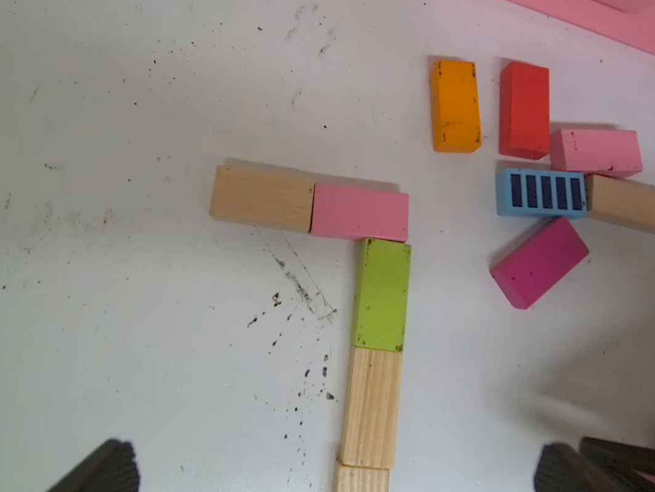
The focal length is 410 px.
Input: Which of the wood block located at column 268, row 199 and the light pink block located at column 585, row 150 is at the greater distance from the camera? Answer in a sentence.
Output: Ranking the wood block located at column 268, row 199 and the light pink block located at column 585, row 150 by depth, the farther comes out as the light pink block.
